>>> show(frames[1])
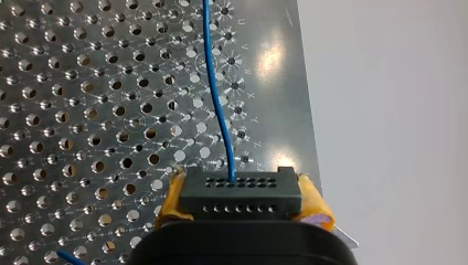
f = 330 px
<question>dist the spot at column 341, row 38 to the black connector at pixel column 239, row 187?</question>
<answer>roughly 224 mm</answer>
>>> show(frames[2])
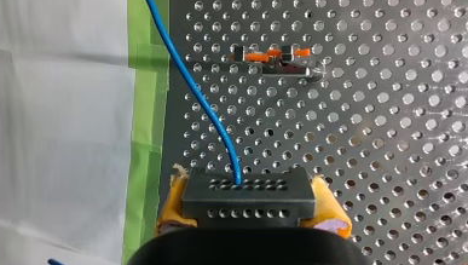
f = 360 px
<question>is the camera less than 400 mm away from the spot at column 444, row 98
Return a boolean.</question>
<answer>true</answer>
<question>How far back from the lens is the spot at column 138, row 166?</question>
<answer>roughly 415 mm</answer>
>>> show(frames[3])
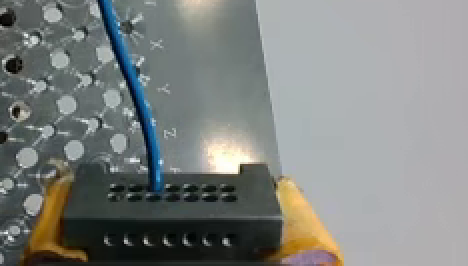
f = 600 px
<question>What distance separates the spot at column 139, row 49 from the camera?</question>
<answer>roughly 261 mm</answer>
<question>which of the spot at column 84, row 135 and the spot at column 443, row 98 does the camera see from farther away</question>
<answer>the spot at column 443, row 98</answer>
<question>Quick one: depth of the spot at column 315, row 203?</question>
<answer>roughly 295 mm</answer>
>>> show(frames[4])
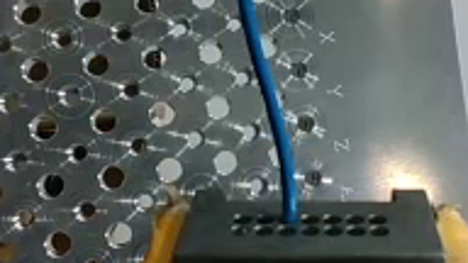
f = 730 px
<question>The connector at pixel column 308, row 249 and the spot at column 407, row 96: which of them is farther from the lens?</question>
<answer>the spot at column 407, row 96</answer>
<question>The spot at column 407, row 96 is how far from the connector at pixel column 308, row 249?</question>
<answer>roughly 171 mm</answer>
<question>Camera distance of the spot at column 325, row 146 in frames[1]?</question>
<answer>roughly 285 mm</answer>
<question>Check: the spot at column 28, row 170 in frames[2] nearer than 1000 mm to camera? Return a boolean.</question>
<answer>true</answer>
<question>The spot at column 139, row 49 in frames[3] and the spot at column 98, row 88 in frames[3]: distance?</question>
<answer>roughly 25 mm</answer>
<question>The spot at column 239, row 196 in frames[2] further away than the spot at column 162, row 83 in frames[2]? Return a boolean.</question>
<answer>false</answer>
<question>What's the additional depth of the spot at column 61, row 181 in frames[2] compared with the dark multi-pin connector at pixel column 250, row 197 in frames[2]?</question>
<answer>roughly 366 mm</answer>
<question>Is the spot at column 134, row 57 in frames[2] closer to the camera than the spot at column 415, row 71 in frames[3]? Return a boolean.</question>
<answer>false</answer>
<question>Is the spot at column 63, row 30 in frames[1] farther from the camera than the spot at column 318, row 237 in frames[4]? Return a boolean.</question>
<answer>true</answer>
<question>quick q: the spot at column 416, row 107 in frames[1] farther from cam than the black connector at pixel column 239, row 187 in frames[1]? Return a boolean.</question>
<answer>true</answer>
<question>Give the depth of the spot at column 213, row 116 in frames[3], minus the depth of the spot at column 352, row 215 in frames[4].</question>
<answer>153 mm</answer>
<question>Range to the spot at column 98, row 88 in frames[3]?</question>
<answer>roughly 255 mm</answer>
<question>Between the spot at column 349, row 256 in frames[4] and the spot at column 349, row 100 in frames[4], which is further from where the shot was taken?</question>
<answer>the spot at column 349, row 100 in frames[4]</answer>
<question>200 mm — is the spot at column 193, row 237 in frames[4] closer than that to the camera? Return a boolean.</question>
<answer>true</answer>
